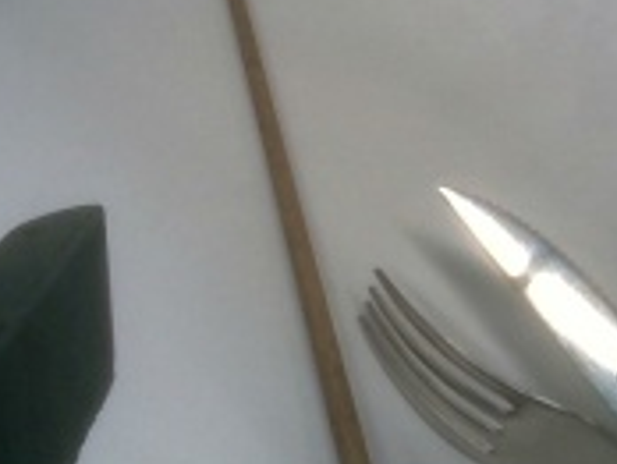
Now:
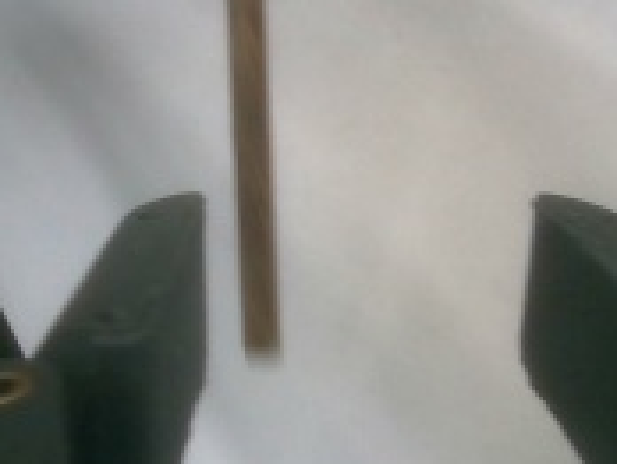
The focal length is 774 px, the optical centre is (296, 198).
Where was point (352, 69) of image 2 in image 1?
out of view
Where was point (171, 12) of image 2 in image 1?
out of view
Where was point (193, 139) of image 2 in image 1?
[30, 55]
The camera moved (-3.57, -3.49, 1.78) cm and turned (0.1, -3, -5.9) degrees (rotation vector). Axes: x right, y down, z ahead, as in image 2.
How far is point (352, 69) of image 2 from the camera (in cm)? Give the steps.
In image 1: out of view, so can't triangulate
Depth ≈ 23.8 cm
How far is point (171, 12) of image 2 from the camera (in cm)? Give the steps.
In image 1: out of view, so can't triangulate
Depth ≈ 26.1 cm
